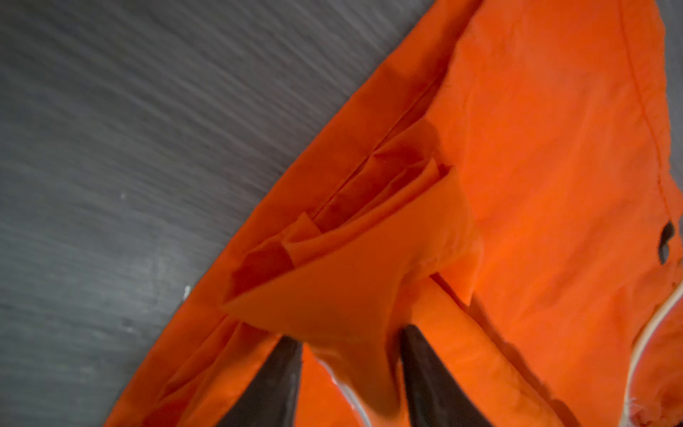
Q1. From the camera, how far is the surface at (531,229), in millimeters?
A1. roughly 133 millimeters

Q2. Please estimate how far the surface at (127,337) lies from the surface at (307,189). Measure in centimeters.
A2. roughly 8.6 centimeters

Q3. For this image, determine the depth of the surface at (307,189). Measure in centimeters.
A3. roughly 9.4 centimeters

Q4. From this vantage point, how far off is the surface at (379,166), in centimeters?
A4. roughly 9.8 centimeters

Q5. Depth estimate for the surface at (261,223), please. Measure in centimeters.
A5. roughly 9.2 centimeters

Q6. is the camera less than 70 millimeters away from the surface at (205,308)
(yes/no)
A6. no

